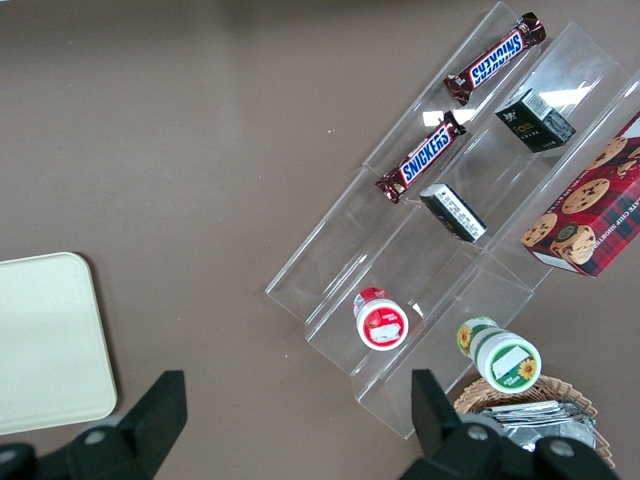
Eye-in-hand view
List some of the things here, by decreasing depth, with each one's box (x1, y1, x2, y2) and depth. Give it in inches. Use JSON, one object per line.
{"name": "clear acrylic organizer", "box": [266, 3, 629, 437], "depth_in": 23.4}
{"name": "chocolate bar", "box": [376, 111, 466, 204], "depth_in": 19.5}
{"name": "small black box", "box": [496, 89, 576, 152], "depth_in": 16.8}
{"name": "chocolate bar", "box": [419, 184, 486, 243], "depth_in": 16.5}
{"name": "red and white jar", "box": [353, 288, 409, 351], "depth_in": 15.6}

